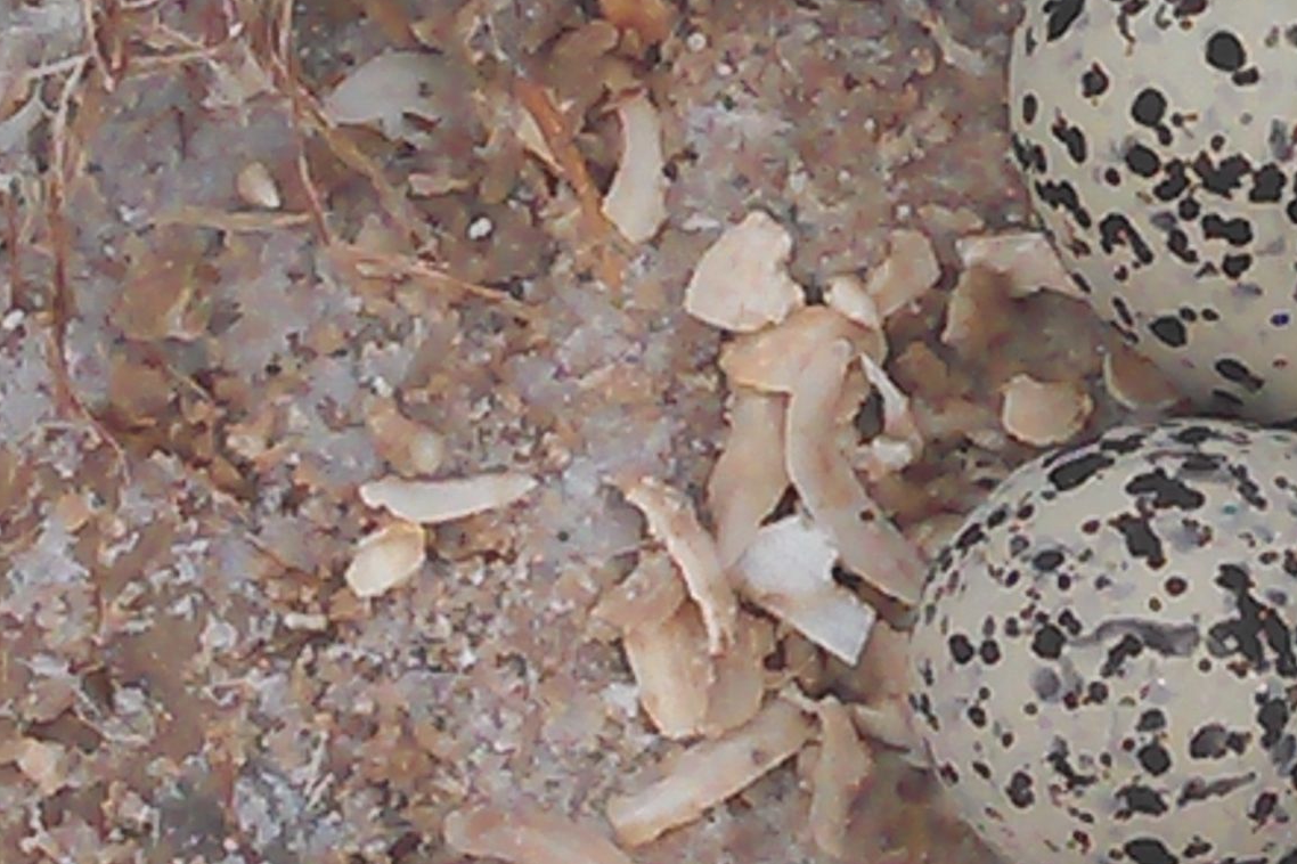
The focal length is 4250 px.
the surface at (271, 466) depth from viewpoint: 24 cm.
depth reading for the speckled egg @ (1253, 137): 22 cm.
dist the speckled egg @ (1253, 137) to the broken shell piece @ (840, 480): 3 cm.
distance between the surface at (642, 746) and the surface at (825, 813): 1 cm.
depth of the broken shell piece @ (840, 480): 24 cm.
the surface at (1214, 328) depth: 23 cm.
